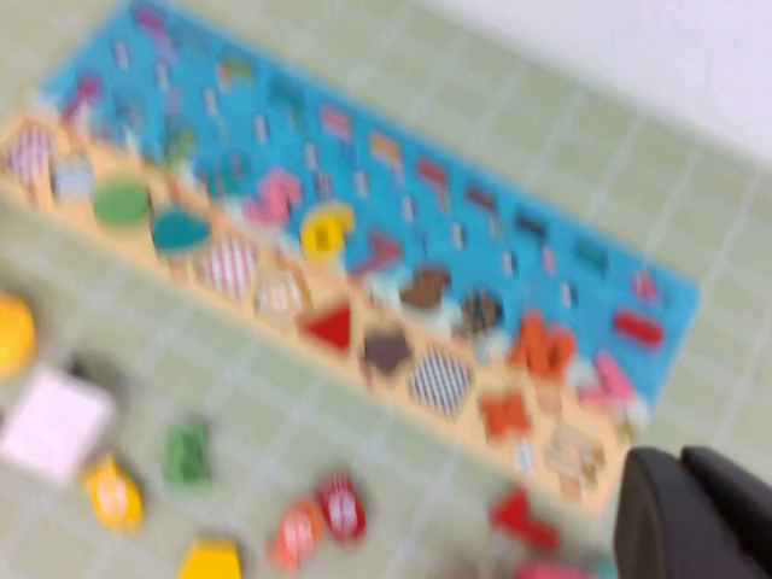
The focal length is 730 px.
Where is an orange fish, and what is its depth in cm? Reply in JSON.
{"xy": [296, 542], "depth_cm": 40.9}
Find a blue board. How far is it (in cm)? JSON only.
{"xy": [202, 99], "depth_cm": 49.6}
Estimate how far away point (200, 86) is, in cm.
49.9
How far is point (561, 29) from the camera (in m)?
0.53
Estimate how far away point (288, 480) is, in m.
0.43
